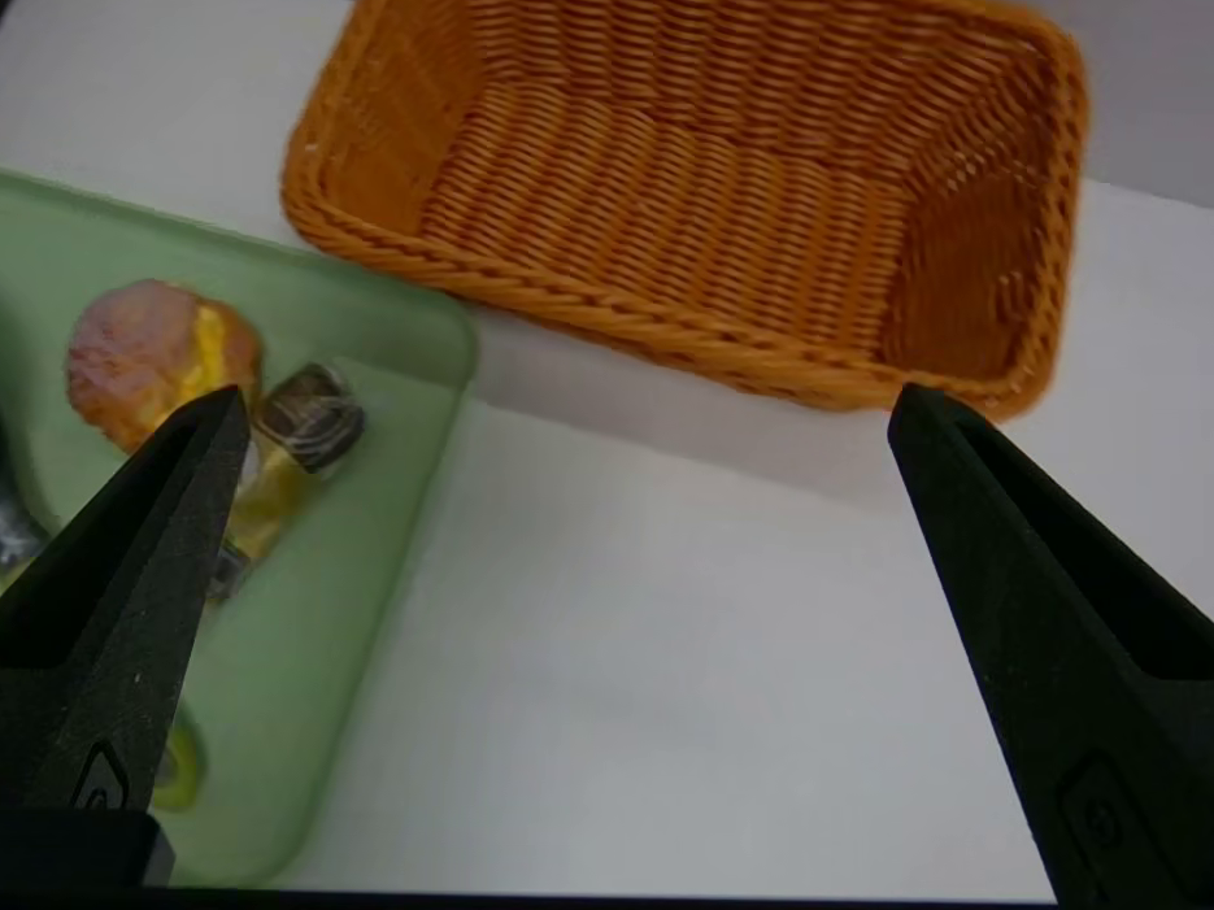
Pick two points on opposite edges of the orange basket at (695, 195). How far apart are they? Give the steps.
Real span ≈ 29.9 cm
Opposite edges: (296, 124), (1077, 218)
Span in pixels = √((1077 − 296)² + (218 − 124)²) = 787 px
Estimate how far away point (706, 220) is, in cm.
40.1
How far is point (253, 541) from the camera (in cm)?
33.8
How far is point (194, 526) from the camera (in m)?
0.099
